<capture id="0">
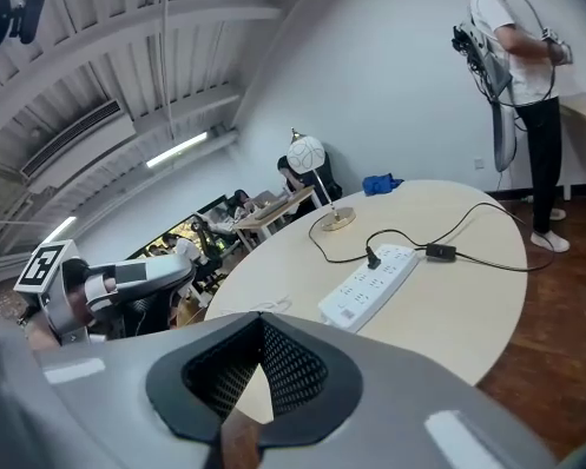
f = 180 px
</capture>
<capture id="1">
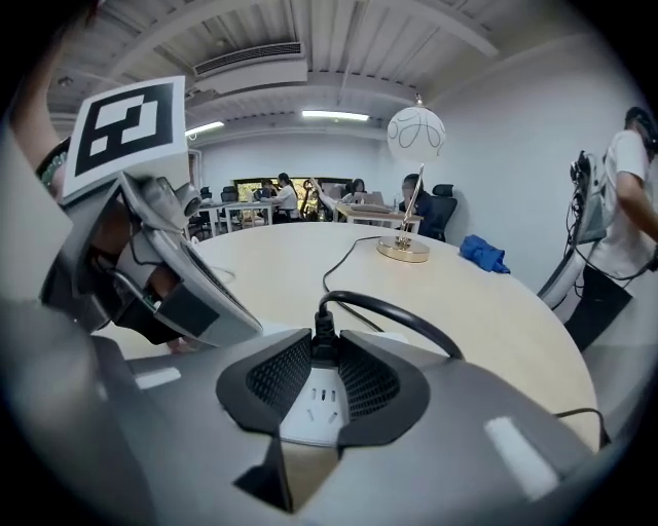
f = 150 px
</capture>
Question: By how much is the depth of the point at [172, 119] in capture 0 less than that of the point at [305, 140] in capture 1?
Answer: 3.6 ft

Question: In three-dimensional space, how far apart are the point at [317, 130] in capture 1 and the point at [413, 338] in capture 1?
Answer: around 12.2 ft

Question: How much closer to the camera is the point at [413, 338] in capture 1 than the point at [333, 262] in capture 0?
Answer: 1.1 ft

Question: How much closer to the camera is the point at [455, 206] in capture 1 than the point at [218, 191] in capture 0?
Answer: 6.9 ft

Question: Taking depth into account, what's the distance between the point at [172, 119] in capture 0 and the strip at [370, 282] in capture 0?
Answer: around 9.6 ft

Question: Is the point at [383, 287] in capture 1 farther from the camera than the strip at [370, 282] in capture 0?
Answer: no

